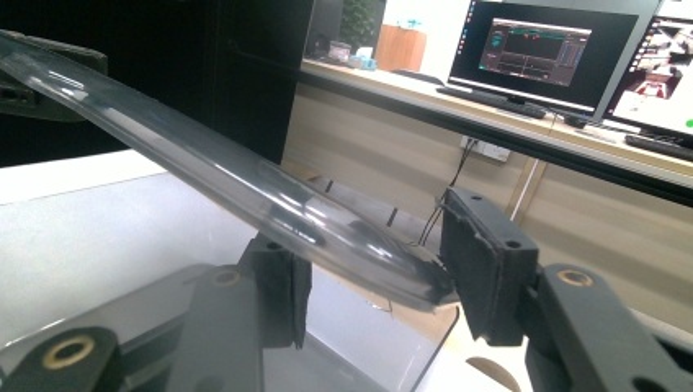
### How far from the point at (670, 231) is the point at (355, 365)? Give it in cm.
Around 126.8 centimetres.

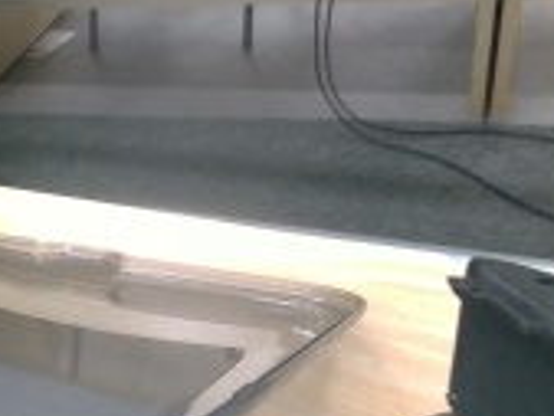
### How far from the point at (529, 368) is the point at (470, 152)? Give it in cm.
Around 130.6 centimetres.

